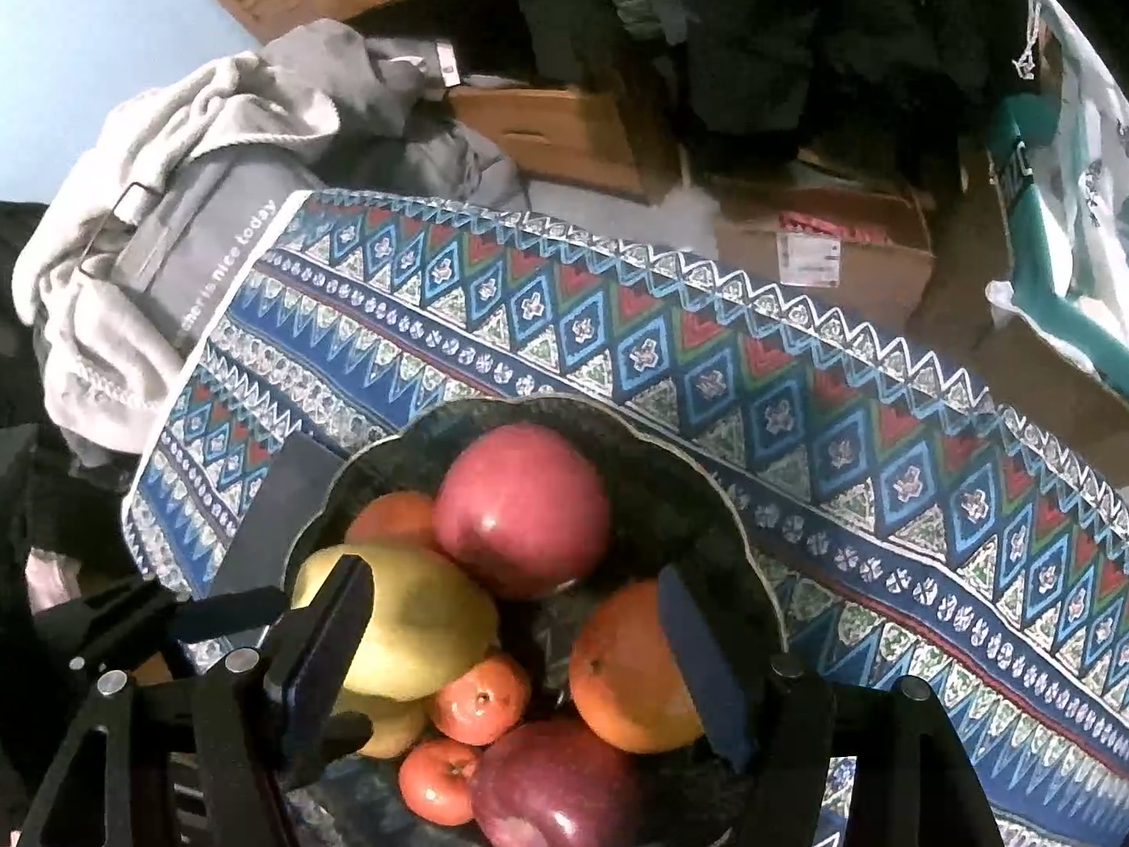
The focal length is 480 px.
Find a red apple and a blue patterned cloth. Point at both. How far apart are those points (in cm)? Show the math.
Red apple: pixel (521, 514), depth ≈ 17.7 cm
Blue patterned cloth: pixel (894, 542), depth ≈ 15.0 cm
Gap across the image ≈ 15.5 cm
Depth gap = 17.7 - 15.0 = 2.7 cm
Straight-line distance = √(gap across the image² + depth gap²) = √(15.5² + 2.7²) = 15.7 cm
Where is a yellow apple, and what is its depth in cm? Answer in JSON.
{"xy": [434, 623], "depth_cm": 15.7}
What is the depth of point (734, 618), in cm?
8.7
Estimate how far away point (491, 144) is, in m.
0.709
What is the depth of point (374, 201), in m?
0.338
